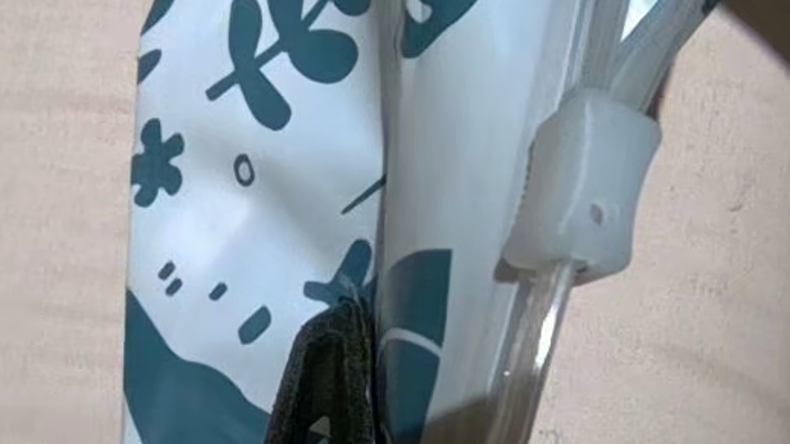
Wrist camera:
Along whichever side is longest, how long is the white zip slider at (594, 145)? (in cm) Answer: 1.3 centimetres
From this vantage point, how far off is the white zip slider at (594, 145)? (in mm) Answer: 71 millimetres
